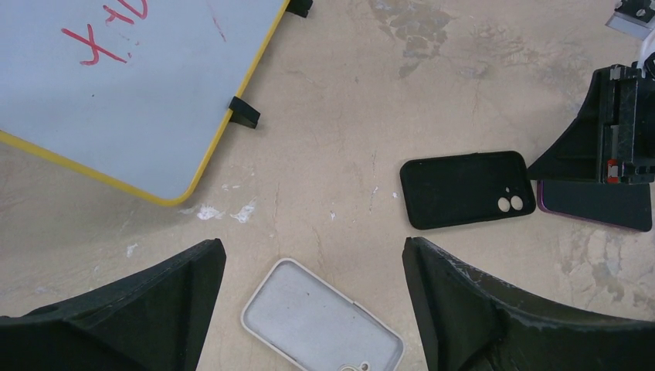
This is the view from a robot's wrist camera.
**Question:** How far does the arm still need to advance before the fingertips are even with the black phone case seen at column 456, row 185 in meters?
**Answer:** Roughly 0.168 m.

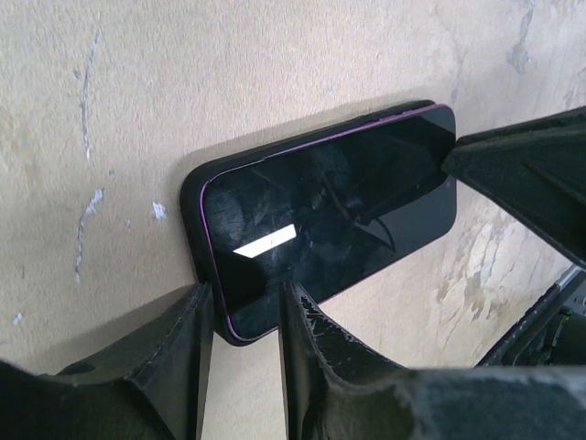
**Question:** How far does the arm still need to advance before the fingertips are even with the black phone case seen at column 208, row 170 in meters?
**Answer:** Roughly 0.025 m.

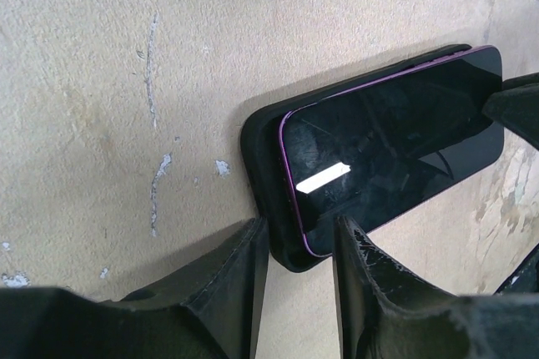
**Question:** How far does the arm still need to advance before the fingertips are even with the black phone case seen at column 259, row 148 in meters?
**Answer:** Roughly 0.017 m.

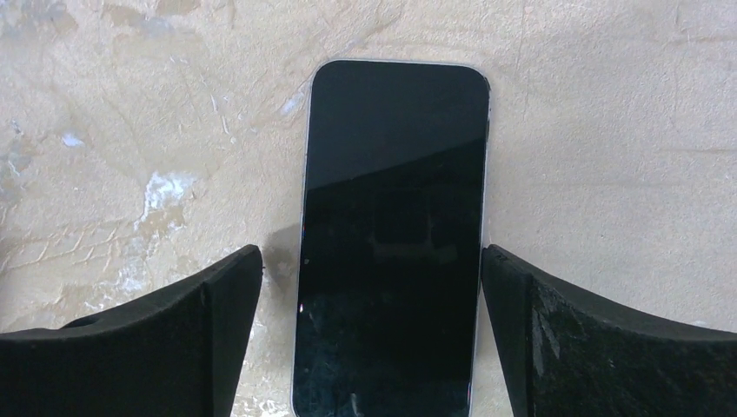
**Question:** How far does the arm still need to advance before the fingertips are even with the phone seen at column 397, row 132 in meters?
**Answer:** Roughly 0.038 m.

